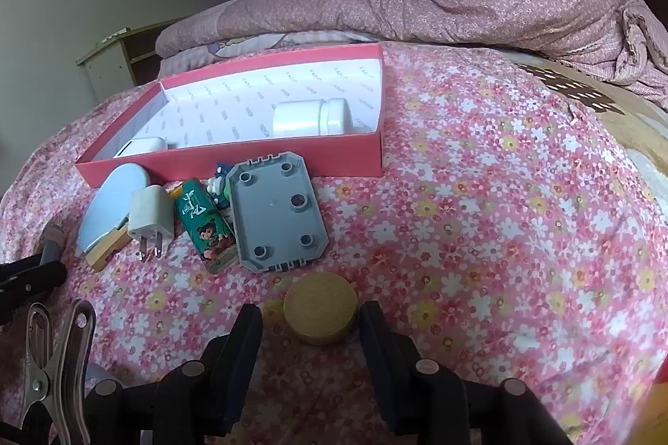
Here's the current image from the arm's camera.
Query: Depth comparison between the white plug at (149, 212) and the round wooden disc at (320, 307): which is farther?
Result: The white plug
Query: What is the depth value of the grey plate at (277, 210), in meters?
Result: 0.160 m
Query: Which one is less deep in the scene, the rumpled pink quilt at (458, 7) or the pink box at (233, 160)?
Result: The pink box
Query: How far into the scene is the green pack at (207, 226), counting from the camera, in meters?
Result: 0.163 m
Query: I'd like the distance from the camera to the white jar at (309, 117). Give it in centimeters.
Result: 16.4 cm
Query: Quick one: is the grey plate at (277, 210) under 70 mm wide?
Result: Yes
